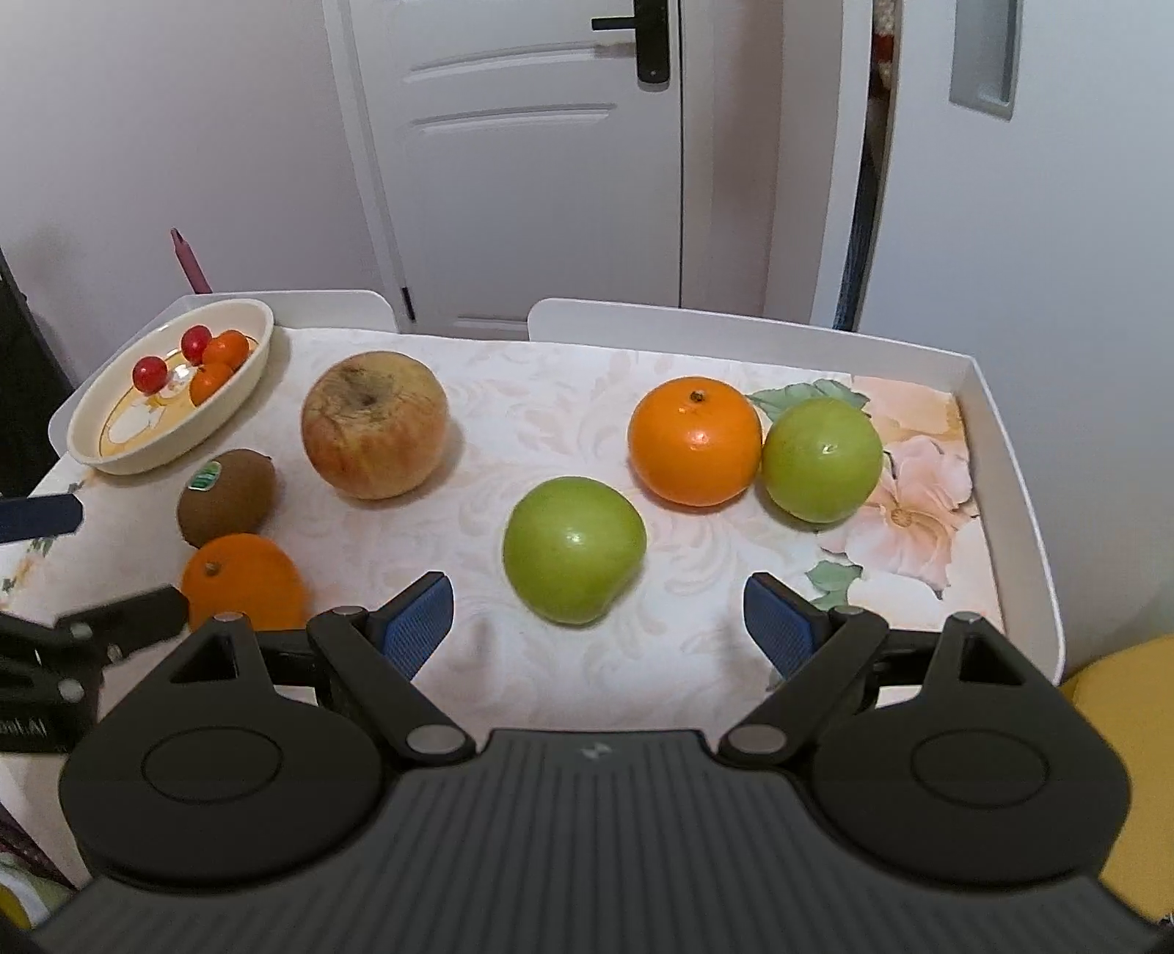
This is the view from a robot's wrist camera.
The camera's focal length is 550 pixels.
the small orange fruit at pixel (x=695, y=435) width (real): 5.8 cm.
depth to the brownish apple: 22.5 cm.
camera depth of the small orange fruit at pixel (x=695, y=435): 22.2 cm.
